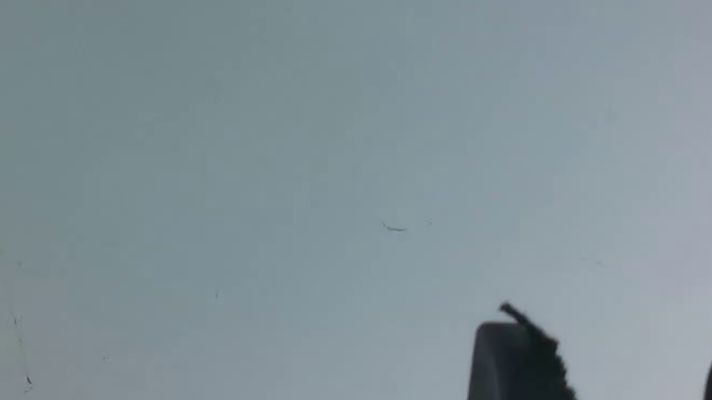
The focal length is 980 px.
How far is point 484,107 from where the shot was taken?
30.99 inches

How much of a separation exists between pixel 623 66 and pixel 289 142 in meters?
0.28

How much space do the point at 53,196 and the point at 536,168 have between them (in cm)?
38.5

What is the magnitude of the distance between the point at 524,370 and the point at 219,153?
0.64 m

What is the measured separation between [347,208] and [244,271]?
0.309 ft

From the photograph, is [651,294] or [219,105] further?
[651,294]

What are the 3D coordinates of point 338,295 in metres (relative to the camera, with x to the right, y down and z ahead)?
(-0.015, 0.076, 0.786)

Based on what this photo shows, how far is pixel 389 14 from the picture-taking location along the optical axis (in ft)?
2.43

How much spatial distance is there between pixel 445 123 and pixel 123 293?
28.2 centimetres

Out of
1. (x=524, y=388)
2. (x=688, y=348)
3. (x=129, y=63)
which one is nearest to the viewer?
(x=524, y=388)

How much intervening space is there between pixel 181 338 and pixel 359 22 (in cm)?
27.8

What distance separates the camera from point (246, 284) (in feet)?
2.49

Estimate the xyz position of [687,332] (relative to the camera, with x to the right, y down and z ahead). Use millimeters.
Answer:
(288, 115, 911)

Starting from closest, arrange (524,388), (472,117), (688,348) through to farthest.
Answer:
1. (524,388)
2. (472,117)
3. (688,348)

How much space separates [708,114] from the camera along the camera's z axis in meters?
0.86

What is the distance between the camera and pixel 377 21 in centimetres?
73.9

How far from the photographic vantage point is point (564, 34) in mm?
792

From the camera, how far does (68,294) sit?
2.349 ft

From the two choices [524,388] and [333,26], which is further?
[333,26]

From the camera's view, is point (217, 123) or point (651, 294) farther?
point (651, 294)

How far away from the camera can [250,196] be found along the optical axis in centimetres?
74.1

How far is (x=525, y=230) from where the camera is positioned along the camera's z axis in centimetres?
82.9

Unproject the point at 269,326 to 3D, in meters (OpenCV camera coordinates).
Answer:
(-0.068, 0.100, 0.773)
